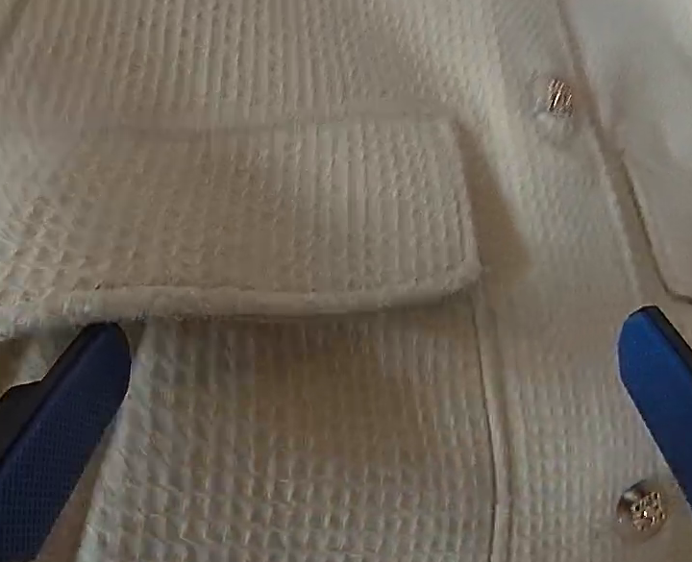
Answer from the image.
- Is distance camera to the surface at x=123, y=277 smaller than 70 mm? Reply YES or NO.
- NO.
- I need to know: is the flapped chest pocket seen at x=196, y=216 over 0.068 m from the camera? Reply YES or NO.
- YES.
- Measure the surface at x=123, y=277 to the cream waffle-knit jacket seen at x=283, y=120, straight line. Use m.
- ~0.073 m.
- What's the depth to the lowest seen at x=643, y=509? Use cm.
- ~18.4 cm.
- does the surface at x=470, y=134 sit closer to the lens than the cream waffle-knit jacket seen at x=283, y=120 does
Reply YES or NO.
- NO.
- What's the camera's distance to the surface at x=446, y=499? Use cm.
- ~16.2 cm.
